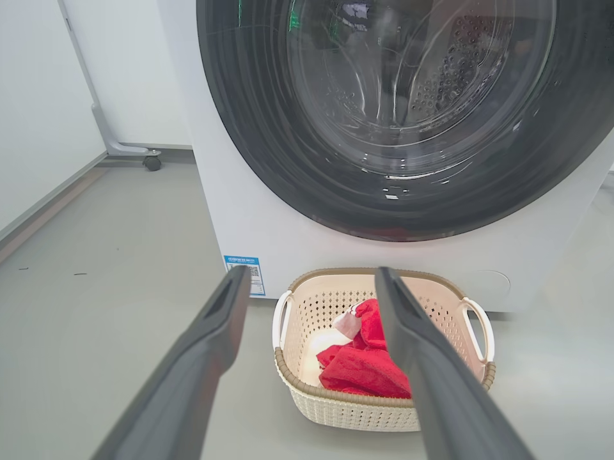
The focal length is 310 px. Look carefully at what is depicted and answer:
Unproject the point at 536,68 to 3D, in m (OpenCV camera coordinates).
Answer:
(0.259, -0.183, 0.336)

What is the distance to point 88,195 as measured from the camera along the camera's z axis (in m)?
1.02

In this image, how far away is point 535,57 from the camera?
33.2 centimetres

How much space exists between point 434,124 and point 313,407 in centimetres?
38.9

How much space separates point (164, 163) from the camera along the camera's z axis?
1.23 metres

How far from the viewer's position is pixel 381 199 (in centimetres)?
42.0

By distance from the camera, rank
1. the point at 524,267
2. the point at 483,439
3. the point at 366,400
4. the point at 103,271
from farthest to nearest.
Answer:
the point at 103,271, the point at 524,267, the point at 366,400, the point at 483,439

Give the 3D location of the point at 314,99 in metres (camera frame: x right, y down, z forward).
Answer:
(0.011, -0.171, 0.410)

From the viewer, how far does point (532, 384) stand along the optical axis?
0.49 m

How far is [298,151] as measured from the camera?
411 mm

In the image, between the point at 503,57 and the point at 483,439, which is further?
the point at 503,57

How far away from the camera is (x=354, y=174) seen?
42.7 centimetres

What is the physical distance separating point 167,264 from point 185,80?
0.48 m

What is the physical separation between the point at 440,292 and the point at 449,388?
47.3cm

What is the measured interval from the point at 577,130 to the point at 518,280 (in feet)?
0.93

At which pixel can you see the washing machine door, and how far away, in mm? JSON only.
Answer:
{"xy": [268, 128], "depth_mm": 393}

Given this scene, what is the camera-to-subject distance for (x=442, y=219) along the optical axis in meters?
0.41

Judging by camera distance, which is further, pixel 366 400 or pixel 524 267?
pixel 524 267
